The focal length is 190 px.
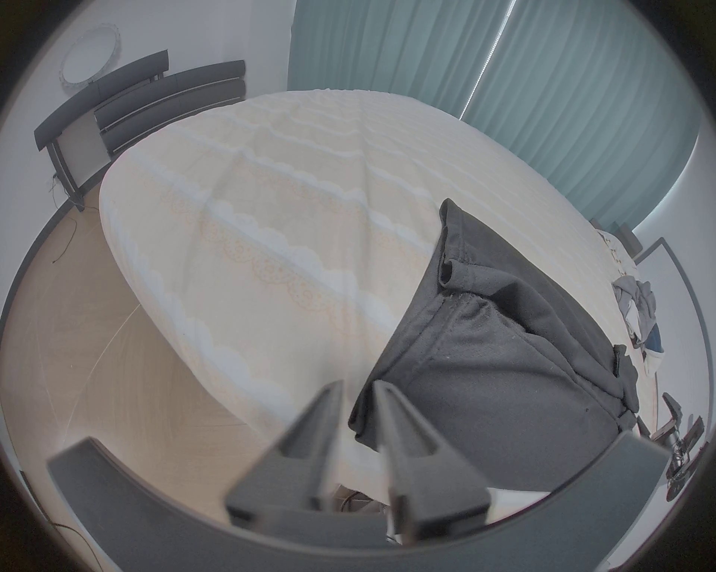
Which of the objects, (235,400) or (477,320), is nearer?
(235,400)

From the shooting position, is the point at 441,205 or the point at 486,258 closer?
the point at 486,258

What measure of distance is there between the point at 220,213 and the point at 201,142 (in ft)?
0.587

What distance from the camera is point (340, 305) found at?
110mm

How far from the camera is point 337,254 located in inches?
5.05

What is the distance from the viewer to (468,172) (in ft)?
0.936

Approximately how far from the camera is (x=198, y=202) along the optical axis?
12.4cm

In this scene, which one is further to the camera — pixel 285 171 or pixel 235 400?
pixel 285 171

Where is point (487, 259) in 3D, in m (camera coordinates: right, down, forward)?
(0.102, -0.021, 0.134)

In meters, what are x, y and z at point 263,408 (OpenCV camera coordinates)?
(-0.045, 0.059, 0.078)

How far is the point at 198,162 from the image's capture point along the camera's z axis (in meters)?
0.152

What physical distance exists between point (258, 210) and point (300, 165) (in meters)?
0.081

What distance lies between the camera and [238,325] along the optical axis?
90 mm

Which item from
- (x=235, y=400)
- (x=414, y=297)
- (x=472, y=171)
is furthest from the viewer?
(x=472, y=171)

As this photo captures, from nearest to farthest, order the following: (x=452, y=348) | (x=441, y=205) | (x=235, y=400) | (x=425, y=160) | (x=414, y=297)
(x=235, y=400)
(x=452, y=348)
(x=414, y=297)
(x=441, y=205)
(x=425, y=160)

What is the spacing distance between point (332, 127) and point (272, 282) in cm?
29.5

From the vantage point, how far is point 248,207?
0.437 ft

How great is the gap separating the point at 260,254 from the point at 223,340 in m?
0.057

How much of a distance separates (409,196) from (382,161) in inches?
2.91

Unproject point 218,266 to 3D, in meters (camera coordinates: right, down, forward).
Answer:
(-0.085, -0.012, 0.104)

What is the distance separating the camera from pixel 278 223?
0.131 m

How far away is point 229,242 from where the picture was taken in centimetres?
11.4
